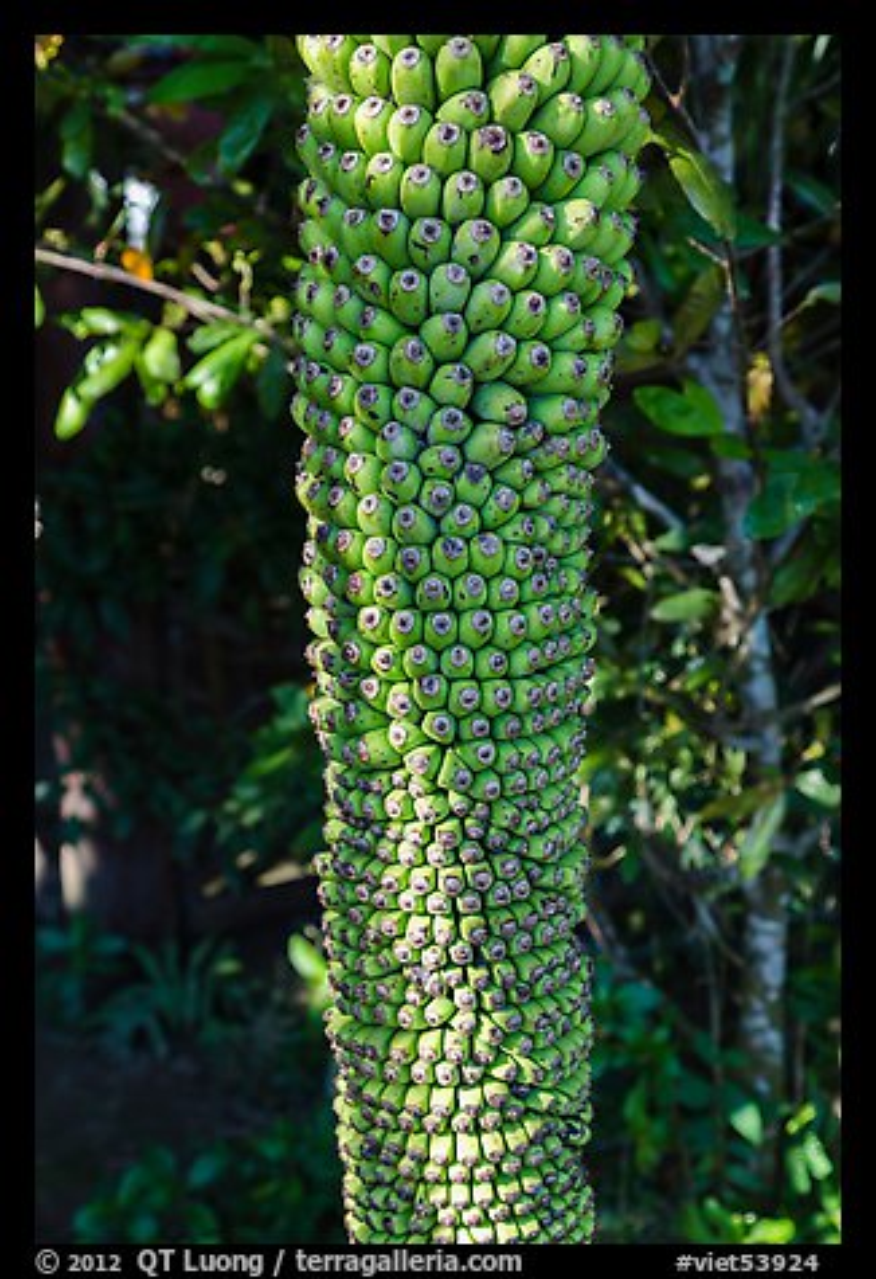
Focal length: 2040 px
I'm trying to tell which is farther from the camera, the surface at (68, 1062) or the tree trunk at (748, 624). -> the surface at (68, 1062)
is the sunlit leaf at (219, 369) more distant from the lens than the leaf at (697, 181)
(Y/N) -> Y
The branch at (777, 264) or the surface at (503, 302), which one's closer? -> the surface at (503, 302)
